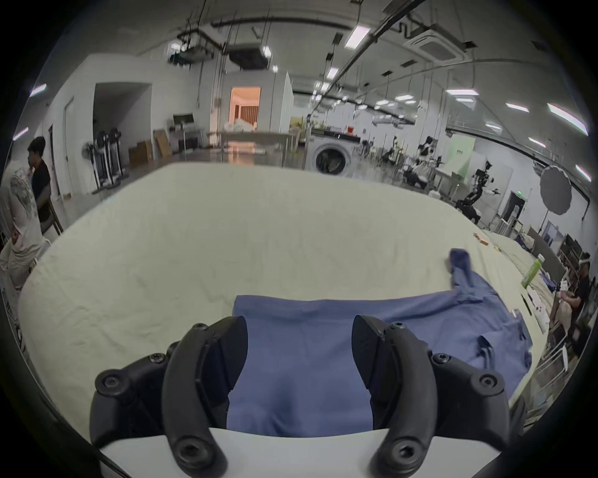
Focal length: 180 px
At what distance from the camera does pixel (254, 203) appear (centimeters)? Somewhere near 51.0 cm.
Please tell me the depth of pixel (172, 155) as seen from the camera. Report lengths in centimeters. It's 408.2 cm away.
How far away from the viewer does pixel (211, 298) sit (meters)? I'd say 0.234 m.
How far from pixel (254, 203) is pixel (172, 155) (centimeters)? Somewhere around 572.0 cm.
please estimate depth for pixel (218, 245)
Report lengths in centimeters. Looks like 33.4 cm.
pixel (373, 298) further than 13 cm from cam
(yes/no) Yes.
